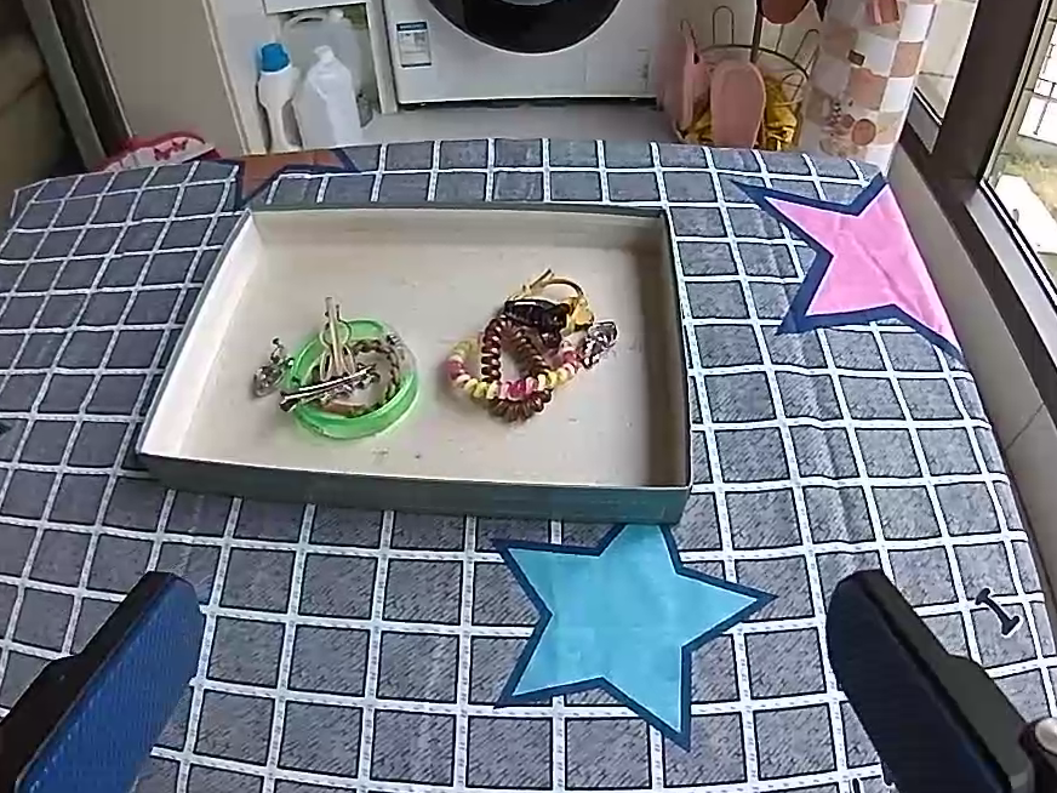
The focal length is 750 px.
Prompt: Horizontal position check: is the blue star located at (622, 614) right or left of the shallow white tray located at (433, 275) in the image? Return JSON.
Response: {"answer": "right"}

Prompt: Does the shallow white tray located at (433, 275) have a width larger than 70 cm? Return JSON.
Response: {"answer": false}

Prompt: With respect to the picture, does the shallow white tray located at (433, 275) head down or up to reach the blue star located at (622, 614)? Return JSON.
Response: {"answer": "down"}

